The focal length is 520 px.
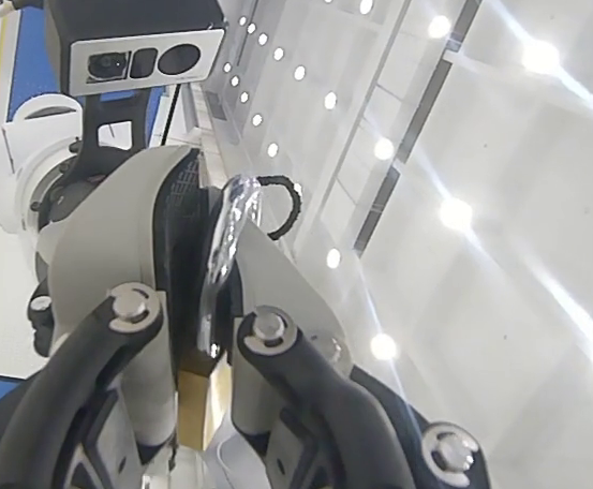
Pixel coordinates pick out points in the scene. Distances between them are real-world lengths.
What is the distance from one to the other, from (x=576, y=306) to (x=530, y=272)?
616 mm

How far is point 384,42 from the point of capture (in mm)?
8151

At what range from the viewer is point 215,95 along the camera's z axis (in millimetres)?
9978

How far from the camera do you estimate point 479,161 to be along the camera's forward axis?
7.020 meters

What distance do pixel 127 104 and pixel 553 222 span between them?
665.4 cm

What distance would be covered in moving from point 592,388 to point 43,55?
5.920 m

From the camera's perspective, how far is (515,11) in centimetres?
674.2

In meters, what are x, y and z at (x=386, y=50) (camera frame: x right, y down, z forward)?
(1.420, -3.045, 8.148)

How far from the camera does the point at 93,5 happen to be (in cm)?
17.0

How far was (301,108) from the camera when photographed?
959.9 cm

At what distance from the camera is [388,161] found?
7.974m

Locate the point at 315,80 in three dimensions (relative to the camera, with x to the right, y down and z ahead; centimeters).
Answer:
(36.4, -299.8, 938.6)

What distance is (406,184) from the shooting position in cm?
787.0

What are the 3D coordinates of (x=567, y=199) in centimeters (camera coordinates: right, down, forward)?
(297.1, -50.2, 609.5)

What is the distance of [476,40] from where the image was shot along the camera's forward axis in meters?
7.190
